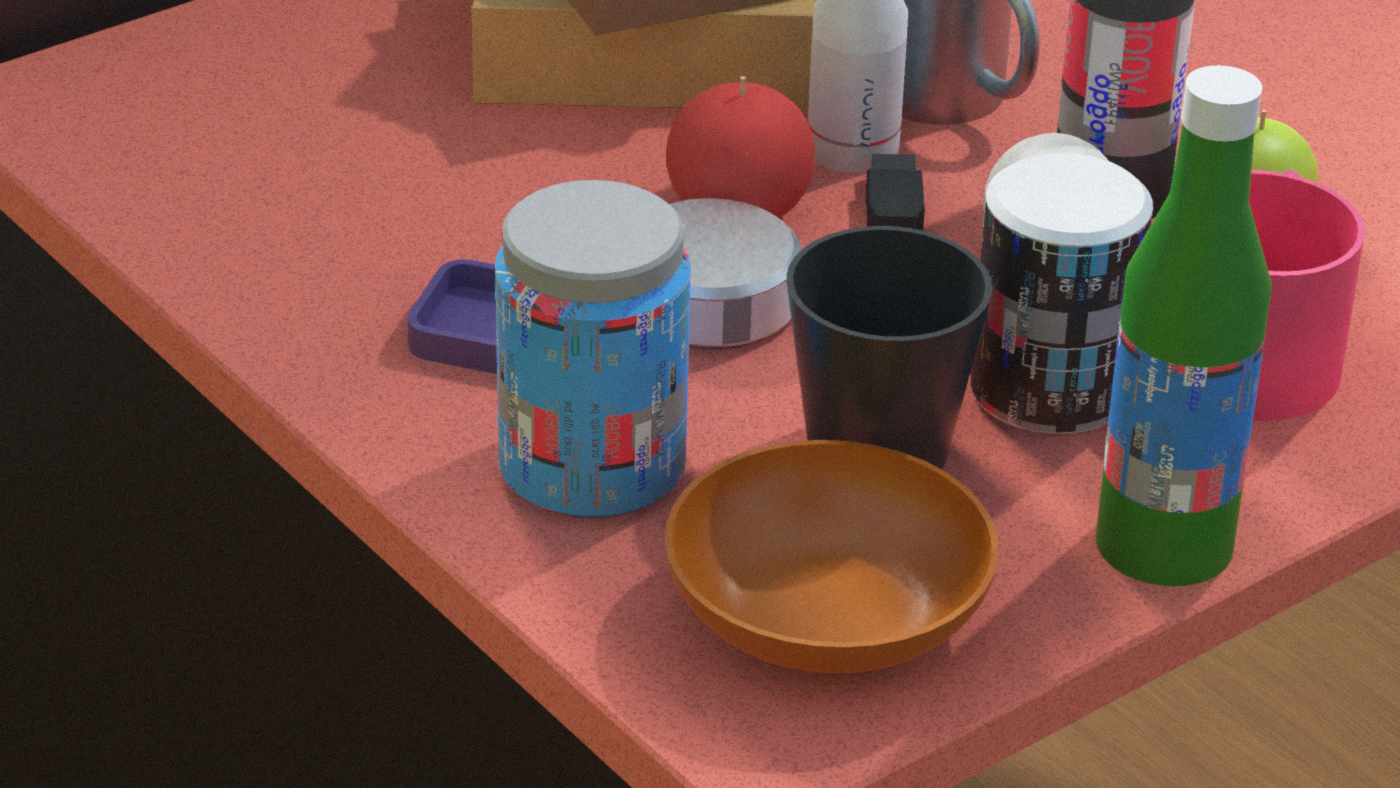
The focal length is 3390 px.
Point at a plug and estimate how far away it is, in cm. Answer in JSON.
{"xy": [895, 192], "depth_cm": 167.3}
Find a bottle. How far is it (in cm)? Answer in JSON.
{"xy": [1189, 352], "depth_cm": 138.1}
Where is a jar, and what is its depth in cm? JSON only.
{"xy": [592, 348], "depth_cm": 142.2}
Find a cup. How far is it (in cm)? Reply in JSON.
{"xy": [885, 371], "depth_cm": 145.0}
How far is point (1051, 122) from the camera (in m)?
1.763
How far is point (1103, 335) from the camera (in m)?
1.506
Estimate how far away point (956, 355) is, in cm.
145.9
